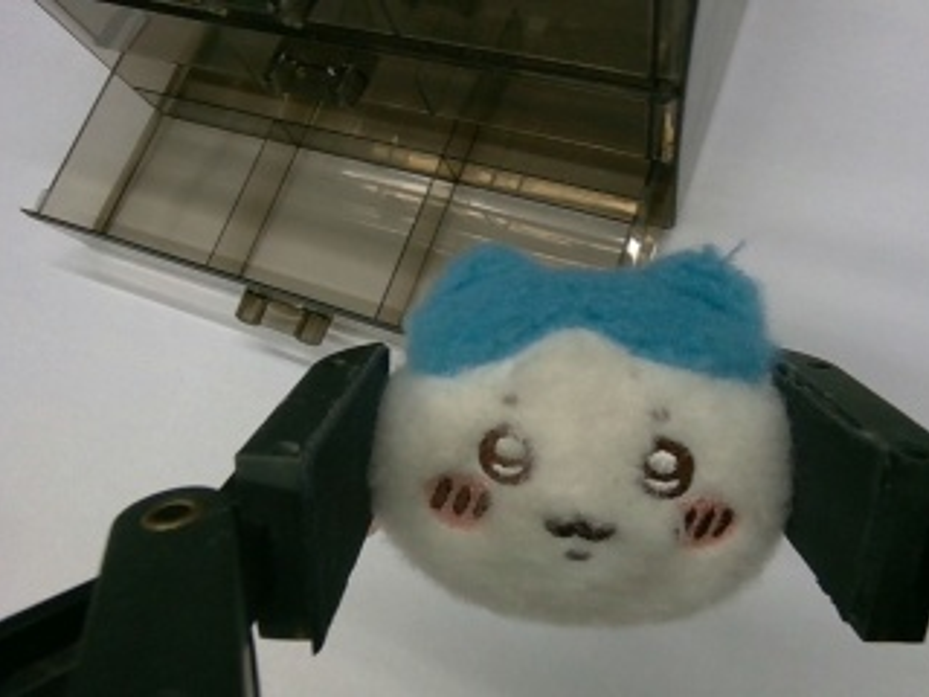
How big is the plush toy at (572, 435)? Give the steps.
Actual span ≈ 4.8 cm
Edge pixels: (379, 433), (788, 439)
Span in the image = √((788 − 379)² + (439 − 433)²) = 409 px
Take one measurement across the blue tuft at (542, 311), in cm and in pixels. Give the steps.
Actual span ≈ 4.0 cm
Edge pixels: (416, 310), (762, 313)
Span in the image = √((762 − 416)² + (313 − 310)²) = 346 px
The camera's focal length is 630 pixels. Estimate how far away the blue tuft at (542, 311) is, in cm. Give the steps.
Distance from the camera = focal length × actual span ÷ span in the image = 630 × 4.0 ÷ 346 = 7.3 cm
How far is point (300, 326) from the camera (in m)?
0.210
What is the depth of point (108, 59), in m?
0.248
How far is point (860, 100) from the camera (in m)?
0.213
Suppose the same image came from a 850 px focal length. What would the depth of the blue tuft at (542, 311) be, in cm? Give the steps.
Distance from the camera = focal length × actual span ÷ span in the image = 850 × 4.0 ÷ 346 = 9.8 cm
